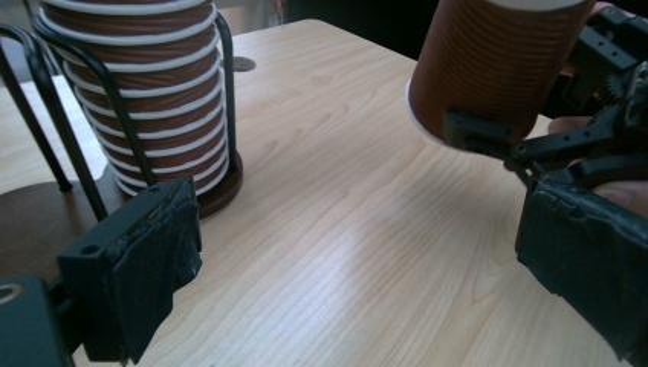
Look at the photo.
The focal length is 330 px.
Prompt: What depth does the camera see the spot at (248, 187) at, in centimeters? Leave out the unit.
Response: 28.4

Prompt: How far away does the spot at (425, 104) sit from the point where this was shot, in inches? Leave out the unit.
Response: 8.6

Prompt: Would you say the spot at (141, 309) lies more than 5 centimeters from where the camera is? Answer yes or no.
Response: yes

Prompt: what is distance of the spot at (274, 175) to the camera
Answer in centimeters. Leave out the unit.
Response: 30.0

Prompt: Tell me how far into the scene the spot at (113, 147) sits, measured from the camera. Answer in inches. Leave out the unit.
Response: 8.2

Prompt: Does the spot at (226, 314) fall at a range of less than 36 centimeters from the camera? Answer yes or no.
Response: yes

